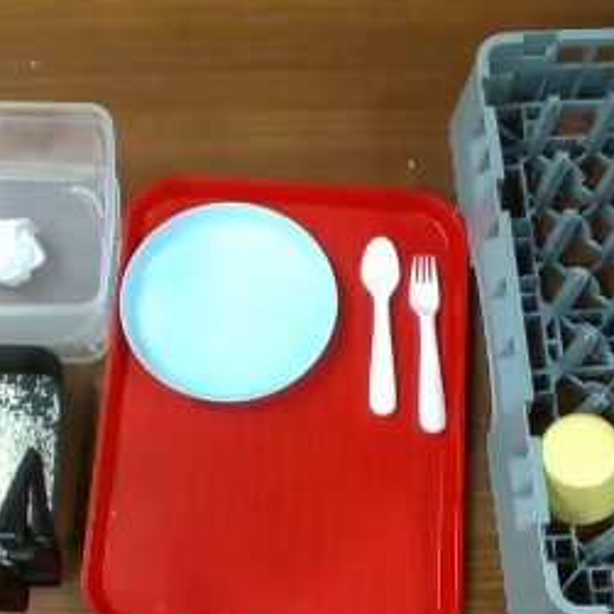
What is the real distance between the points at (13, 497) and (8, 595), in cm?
6.1
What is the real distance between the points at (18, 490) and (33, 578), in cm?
6.0
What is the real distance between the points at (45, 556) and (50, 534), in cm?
2.9
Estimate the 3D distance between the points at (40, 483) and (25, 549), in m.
0.060
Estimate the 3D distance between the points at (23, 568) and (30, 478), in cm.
5.8
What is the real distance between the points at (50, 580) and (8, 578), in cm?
2.6
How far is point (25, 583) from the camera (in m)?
0.722
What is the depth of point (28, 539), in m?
0.677
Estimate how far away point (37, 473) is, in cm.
73.1
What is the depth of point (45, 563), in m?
0.700
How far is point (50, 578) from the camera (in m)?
0.715
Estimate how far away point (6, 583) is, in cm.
71.1
